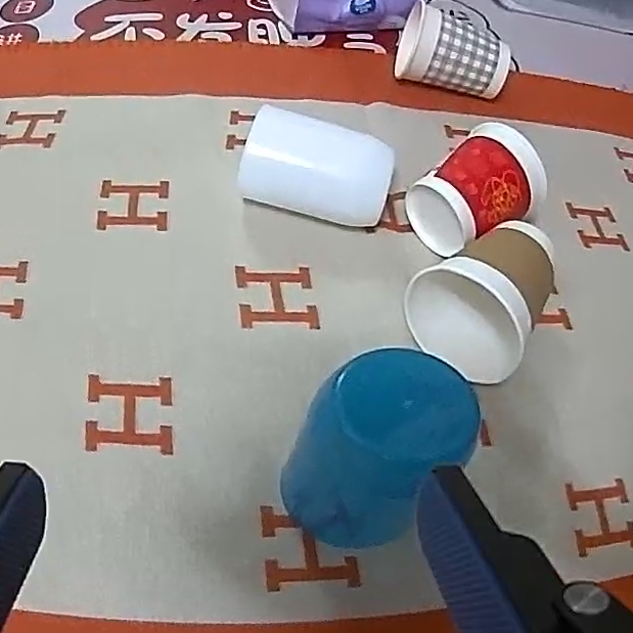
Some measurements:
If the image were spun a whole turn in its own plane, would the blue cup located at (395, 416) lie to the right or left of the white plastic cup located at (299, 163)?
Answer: right
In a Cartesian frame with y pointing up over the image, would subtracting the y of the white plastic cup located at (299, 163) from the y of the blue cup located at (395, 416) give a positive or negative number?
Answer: negative
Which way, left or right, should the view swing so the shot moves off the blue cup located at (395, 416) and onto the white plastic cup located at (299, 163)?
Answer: left
